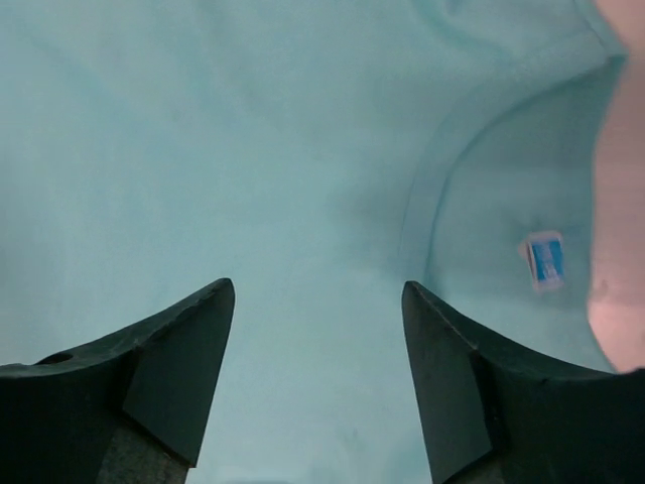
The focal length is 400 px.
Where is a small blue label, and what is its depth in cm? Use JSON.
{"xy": [545, 260], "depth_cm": 19.8}
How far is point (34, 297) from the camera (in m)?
0.323
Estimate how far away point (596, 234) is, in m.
0.188
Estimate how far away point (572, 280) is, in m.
0.199
